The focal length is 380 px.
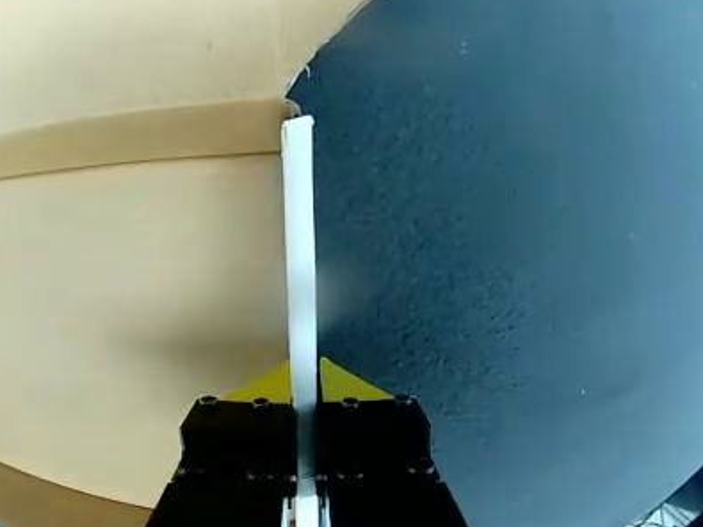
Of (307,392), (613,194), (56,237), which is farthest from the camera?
(613,194)

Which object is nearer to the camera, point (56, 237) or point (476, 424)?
point (56, 237)

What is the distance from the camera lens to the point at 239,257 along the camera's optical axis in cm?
10.7

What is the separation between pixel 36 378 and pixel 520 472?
0.21 meters

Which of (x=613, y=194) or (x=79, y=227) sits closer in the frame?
(x=79, y=227)

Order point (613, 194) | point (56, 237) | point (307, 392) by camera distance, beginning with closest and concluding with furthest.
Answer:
point (307, 392)
point (56, 237)
point (613, 194)

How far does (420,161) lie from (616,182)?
0.292 ft

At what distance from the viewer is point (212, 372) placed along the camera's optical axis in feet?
0.37

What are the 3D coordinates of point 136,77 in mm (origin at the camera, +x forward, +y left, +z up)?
(93, 67, 58)

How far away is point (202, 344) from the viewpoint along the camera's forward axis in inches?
4.32

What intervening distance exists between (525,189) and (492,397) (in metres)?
0.07

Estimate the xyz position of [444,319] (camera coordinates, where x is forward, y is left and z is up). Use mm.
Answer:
(119, -30, -18)

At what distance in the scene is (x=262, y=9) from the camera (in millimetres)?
96

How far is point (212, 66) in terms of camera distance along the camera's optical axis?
0.10 metres

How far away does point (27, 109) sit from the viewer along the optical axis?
0.289ft

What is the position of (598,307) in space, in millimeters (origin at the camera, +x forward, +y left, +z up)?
(129, -102, -20)

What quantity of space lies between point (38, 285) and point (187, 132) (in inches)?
3.14

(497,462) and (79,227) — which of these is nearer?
(79,227)

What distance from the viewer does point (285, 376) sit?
0.282 ft

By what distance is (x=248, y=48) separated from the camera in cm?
9.8

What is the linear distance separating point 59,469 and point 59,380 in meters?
0.05

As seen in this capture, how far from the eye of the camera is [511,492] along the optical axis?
139 millimetres

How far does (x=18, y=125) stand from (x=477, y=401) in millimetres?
197
